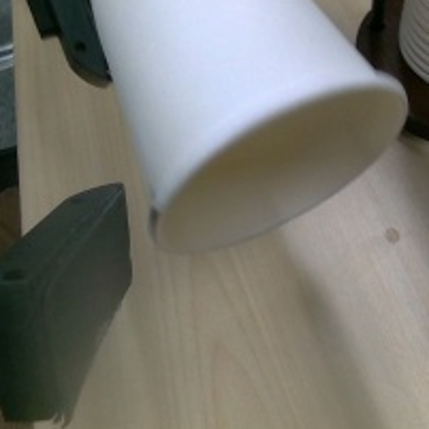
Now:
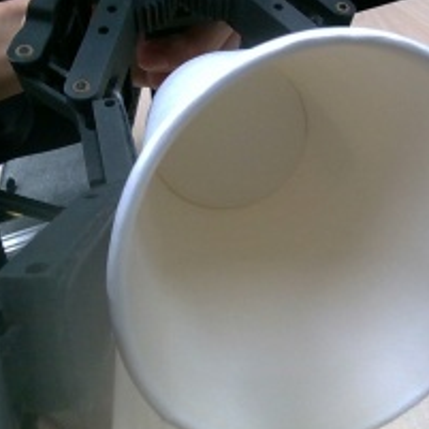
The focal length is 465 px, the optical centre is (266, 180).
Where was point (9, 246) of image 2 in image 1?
out of view
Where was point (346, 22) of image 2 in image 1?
out of view
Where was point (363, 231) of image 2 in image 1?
hidden
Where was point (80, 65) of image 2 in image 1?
out of view
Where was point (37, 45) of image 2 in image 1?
out of view
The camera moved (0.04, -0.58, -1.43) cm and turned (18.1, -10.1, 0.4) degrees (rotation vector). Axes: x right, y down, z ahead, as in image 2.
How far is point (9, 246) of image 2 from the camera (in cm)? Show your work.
In image 1: out of view, so can't triangulate
Estimated depth ≈ 130.3 cm
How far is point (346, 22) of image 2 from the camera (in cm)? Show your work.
In image 1: out of view, so can't triangulate
Estimated depth ≈ 16.5 cm
